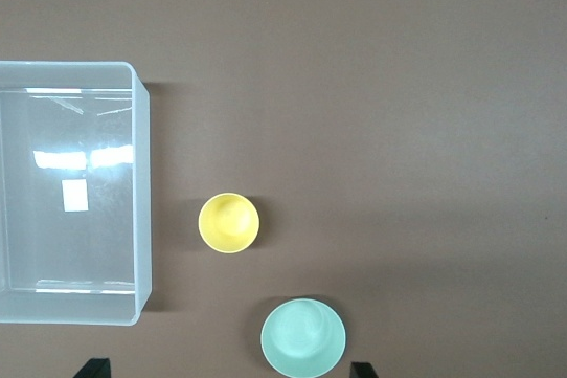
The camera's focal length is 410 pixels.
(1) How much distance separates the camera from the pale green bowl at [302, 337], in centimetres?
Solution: 62 cm.
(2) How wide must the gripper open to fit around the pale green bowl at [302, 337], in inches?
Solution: 5 in.
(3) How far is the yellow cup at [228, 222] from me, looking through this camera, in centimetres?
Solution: 59 cm.
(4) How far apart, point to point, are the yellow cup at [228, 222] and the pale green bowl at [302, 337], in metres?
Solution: 0.21 m.
